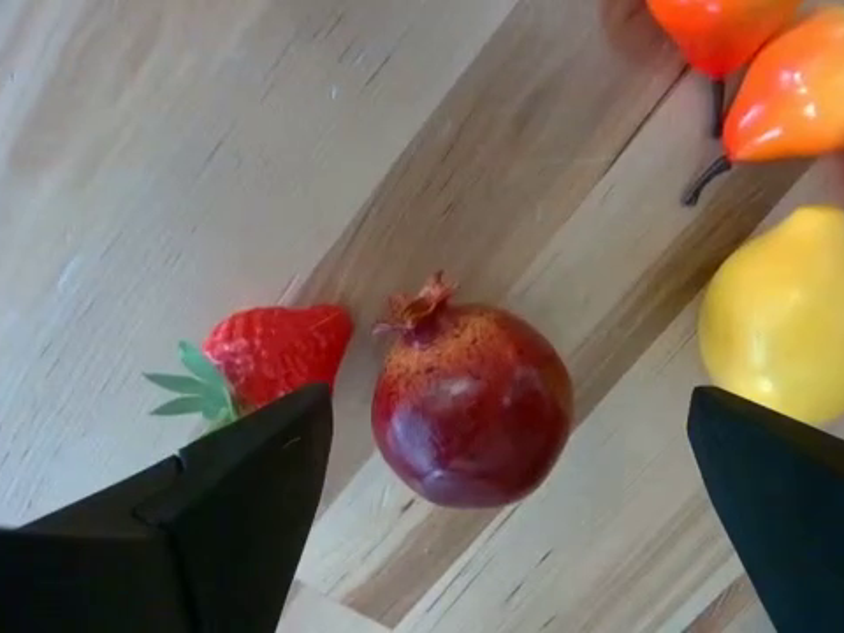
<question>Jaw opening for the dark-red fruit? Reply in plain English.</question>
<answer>Roughly 4.5 centimetres.</answer>
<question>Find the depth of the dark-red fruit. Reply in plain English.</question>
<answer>About 11.7 centimetres.</answer>
